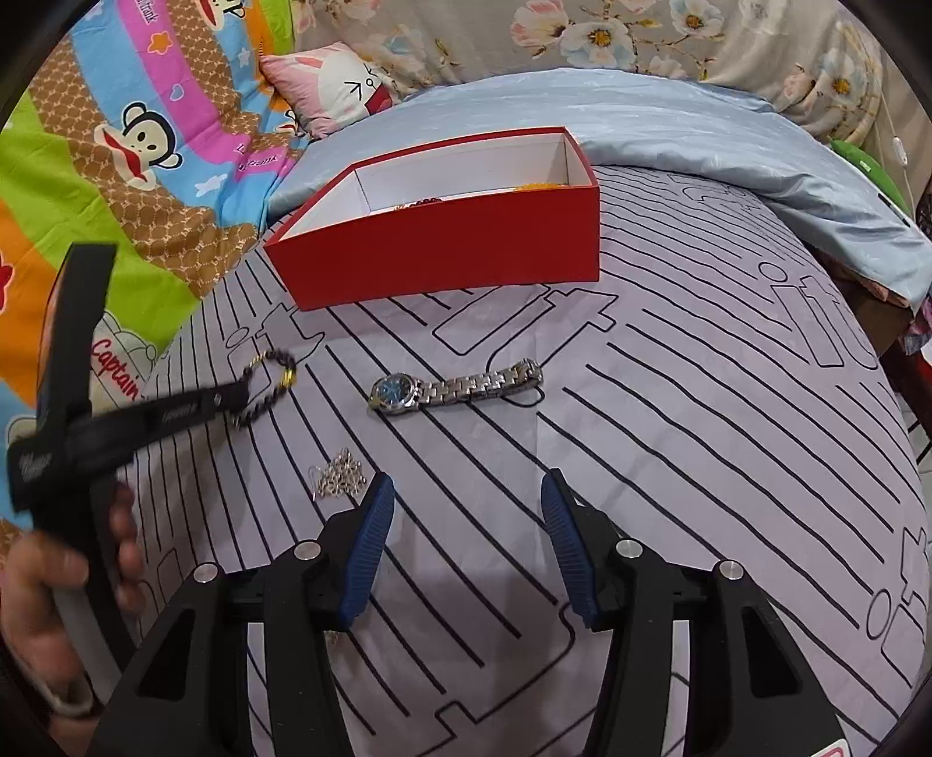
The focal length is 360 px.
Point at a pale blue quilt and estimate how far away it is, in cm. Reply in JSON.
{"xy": [670, 134], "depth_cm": 32.9}
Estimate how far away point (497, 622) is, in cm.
11.5
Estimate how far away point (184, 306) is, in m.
0.366
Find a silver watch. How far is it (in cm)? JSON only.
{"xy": [455, 388], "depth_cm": 18.1}
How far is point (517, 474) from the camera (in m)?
0.151
